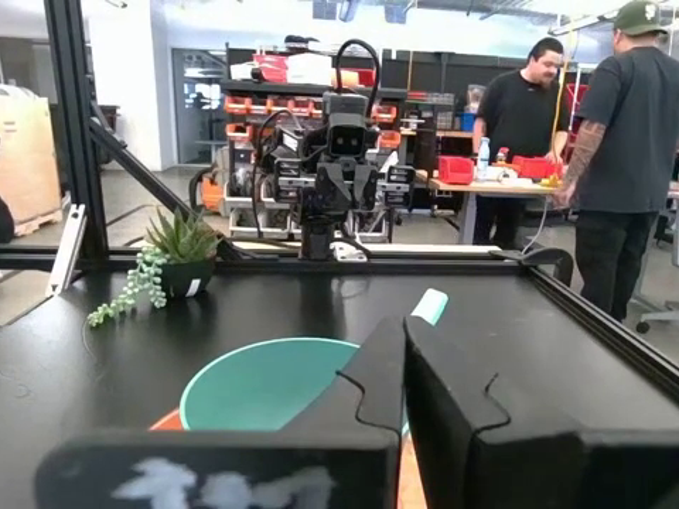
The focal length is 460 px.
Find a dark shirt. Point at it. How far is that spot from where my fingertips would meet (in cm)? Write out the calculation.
Where the fingertips would meet: at (400, 335), depth ~ 10.9 cm
Dark shirt: at (637, 142), depth ~ 172.9 cm
Ahead = object depth - fingertip depth = 172.9 - 10.9 = 162.0 cm
Right of the fingertips ~ 106.2 cm
Down from the fingertips ~ -45.8 cm
Distance = sqrt(ahead**2 + right**2 + down**2) = sqrt(162.0**2 + 106.2**2 + (-45.8)**2) = 199.0 cm
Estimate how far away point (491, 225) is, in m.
2.910
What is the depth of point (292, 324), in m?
0.575
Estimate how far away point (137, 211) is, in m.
3.643
